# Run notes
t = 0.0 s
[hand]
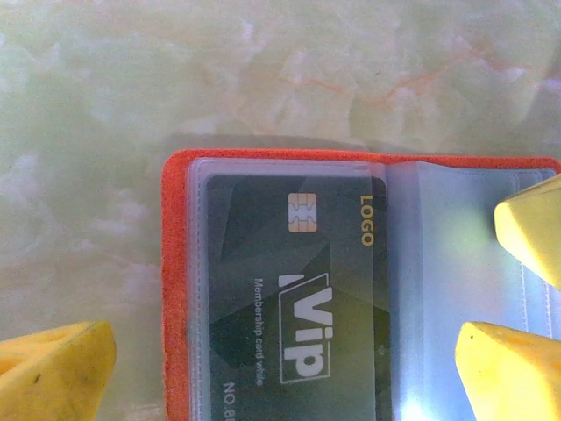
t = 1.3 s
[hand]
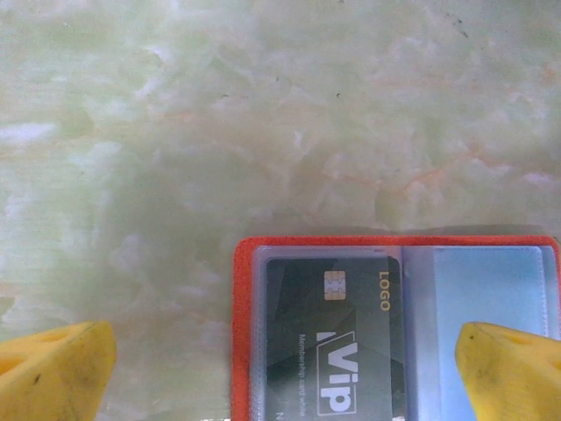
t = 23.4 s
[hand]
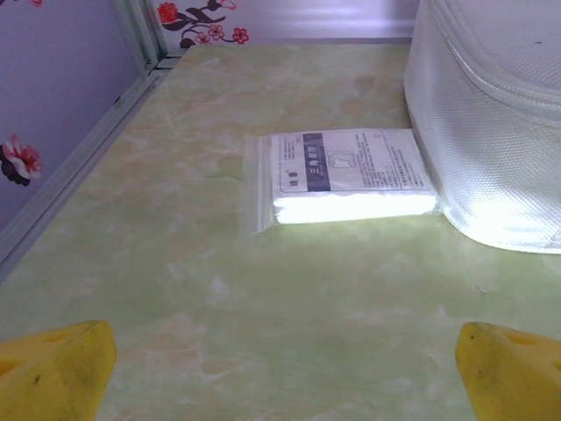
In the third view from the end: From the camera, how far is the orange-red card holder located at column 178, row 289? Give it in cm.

10.2

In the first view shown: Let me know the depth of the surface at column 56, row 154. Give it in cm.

10.3

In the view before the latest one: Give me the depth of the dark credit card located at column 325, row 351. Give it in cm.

13.0

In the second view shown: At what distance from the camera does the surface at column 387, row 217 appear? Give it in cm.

15.4

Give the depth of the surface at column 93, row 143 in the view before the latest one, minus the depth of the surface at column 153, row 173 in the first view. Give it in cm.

2.8

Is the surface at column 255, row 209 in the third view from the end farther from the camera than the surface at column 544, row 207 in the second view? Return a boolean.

false

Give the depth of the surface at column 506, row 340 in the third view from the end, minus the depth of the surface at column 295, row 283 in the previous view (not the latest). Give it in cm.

-5.6

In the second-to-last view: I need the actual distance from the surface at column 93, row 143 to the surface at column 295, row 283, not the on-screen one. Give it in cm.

9.7

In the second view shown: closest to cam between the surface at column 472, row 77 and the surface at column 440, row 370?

surface at column 440, row 370

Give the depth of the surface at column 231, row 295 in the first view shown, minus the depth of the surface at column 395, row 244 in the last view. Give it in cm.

-10.0

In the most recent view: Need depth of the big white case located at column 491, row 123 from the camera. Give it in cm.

15.4

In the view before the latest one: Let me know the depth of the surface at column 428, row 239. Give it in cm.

15.1

